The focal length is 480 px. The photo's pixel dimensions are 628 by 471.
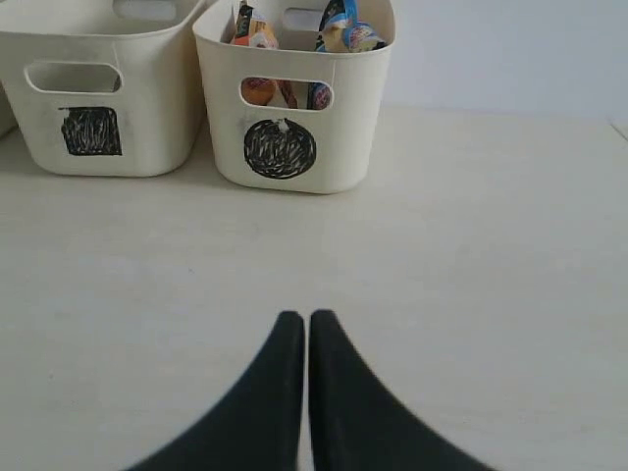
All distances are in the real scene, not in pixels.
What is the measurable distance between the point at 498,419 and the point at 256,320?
0.167m

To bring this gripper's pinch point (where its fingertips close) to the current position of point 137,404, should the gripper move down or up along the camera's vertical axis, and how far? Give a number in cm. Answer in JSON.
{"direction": "down", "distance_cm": 8.1}

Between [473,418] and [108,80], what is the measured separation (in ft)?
1.360

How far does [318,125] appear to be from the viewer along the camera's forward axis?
1.396 ft

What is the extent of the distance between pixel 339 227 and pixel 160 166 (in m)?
0.186

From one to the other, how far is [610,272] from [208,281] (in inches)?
12.85

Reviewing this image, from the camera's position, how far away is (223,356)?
0.320 meters

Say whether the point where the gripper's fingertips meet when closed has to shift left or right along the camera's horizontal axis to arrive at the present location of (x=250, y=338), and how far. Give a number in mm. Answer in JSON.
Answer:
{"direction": "left", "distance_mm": 41}

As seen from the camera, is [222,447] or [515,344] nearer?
[222,447]

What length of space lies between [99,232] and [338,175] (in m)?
0.218

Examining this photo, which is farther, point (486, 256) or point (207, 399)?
point (486, 256)

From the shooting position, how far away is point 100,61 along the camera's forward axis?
15.37 inches

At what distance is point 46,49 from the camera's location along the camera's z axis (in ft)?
1.263

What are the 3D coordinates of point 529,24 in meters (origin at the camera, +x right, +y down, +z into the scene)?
(0.260, -0.228, 0.583)

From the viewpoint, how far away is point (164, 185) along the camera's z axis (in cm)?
47.9

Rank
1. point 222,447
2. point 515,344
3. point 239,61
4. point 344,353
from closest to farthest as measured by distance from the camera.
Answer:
point 222,447 → point 344,353 → point 515,344 → point 239,61

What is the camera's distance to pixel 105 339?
0.327 m

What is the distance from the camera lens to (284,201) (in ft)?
1.530

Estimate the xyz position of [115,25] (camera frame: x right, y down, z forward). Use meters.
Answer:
(-0.244, -0.237, 0.608)

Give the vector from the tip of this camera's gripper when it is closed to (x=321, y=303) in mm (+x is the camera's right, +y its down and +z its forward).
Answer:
(8, 34, 241)

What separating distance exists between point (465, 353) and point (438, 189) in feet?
0.667

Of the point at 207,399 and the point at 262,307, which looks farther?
the point at 262,307

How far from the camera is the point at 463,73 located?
62.8cm

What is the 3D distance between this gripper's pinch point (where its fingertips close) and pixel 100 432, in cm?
21.6

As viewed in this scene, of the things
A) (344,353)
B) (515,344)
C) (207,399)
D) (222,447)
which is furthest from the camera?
(515,344)

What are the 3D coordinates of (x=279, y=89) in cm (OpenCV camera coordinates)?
(-3.1, -11.9, 46.1)

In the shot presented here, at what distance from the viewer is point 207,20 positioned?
457mm
